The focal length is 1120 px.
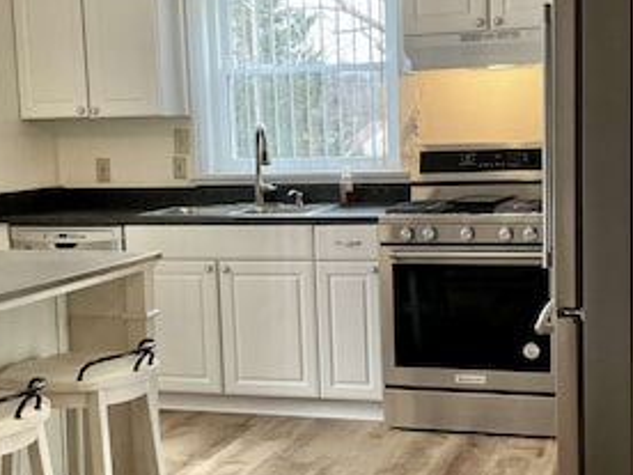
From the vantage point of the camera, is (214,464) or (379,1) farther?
(379,1)

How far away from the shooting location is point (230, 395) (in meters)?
5.00

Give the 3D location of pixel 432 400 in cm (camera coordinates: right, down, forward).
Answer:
(48, 67, 457)

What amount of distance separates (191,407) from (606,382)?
8.07ft

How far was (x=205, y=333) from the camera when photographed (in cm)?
496

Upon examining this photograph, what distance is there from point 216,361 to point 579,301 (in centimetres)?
218

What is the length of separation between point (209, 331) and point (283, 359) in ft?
1.19

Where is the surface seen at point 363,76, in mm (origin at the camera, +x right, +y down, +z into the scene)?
(223, -756, 5292)

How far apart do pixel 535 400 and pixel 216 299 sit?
1452 millimetres

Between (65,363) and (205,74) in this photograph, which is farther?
(205,74)

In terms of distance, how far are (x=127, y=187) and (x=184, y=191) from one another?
334mm

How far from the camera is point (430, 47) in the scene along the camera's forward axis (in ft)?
15.8

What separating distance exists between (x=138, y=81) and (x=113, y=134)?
46 centimetres

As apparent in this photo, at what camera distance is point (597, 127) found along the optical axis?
3.09 metres

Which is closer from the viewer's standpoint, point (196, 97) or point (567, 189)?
point (567, 189)

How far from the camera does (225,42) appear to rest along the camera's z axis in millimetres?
5514

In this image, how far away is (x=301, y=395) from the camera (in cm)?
486

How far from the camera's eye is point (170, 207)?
554 centimetres

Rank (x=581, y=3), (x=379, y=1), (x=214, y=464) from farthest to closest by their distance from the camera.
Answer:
(x=379, y=1), (x=214, y=464), (x=581, y=3)

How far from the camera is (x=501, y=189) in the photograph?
16.1 feet

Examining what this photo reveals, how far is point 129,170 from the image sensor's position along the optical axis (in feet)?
18.6

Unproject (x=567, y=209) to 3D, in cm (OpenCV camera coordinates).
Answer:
(71, -8, 315)

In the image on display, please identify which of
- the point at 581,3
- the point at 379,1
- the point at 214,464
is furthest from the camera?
the point at 379,1
